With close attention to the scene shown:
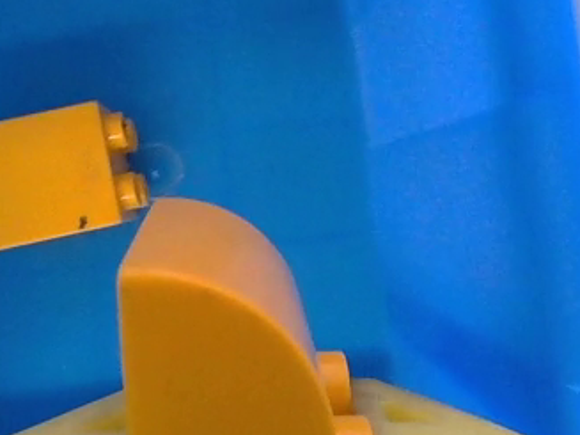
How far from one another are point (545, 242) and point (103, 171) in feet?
0.357

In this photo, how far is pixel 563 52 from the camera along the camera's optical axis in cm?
10.0

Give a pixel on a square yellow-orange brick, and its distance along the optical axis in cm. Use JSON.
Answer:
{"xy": [43, 174], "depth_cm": 16.9}

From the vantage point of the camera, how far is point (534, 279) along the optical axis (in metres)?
0.107

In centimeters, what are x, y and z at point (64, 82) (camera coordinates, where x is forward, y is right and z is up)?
(20.0, -6.8, 4.0)

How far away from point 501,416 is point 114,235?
0.120m

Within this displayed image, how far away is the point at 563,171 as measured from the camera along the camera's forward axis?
0.101m

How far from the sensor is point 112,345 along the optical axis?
0.205 meters

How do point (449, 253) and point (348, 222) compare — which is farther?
point (348, 222)

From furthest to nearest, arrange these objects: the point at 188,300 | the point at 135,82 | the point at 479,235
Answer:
the point at 135,82 → the point at 479,235 → the point at 188,300

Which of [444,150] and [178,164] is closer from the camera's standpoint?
[444,150]

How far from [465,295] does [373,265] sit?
72 mm

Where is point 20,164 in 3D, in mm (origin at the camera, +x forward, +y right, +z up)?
(169, -68, 13)

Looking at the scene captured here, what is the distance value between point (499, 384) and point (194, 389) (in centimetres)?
8.0

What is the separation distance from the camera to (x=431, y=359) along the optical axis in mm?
170

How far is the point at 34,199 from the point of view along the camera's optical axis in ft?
0.556

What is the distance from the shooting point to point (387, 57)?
0.173 metres

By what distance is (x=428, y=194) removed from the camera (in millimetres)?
155

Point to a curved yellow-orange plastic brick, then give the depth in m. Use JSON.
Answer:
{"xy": [210, 379], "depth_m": 0.064}
